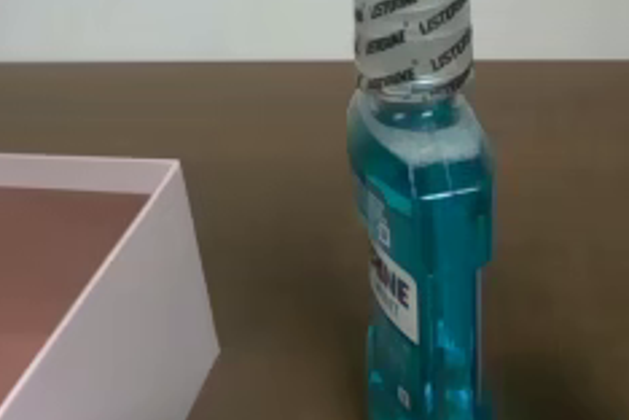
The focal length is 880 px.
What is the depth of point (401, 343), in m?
0.26
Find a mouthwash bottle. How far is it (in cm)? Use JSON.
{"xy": [417, 141], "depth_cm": 23.0}
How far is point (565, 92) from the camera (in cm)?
57.1
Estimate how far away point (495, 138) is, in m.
0.52
